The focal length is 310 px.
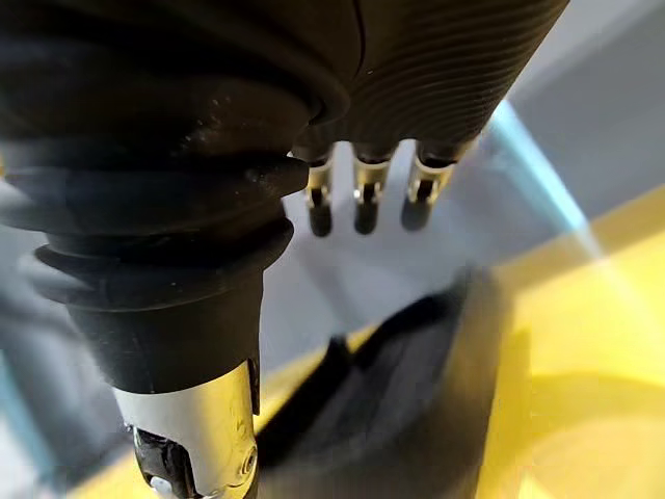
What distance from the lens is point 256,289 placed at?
0.076 m

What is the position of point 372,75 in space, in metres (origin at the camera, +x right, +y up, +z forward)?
(0.010, 0.041, 0.068)

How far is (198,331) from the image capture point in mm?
68

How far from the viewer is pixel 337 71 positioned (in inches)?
2.38

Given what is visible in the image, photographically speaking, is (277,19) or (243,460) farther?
(243,460)

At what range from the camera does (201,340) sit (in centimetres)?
7.0

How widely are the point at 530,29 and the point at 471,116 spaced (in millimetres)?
26

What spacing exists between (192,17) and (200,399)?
7.4 cm

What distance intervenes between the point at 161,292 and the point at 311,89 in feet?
0.151

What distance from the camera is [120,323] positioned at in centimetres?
6.4

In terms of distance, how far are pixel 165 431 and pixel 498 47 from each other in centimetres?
11.3

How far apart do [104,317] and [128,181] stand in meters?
0.031

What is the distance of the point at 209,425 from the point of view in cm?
7.9

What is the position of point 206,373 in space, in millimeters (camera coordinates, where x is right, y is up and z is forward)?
(-28, -26, 74)

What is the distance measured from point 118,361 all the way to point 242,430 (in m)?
0.039

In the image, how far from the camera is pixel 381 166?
0.134m

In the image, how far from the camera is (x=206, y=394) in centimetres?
7.6

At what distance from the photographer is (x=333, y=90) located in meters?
0.062

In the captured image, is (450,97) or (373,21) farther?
(450,97)

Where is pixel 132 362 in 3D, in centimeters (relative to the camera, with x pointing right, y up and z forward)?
(-4.1, -2.2, 6.8)

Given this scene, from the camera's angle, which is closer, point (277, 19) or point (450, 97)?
point (277, 19)
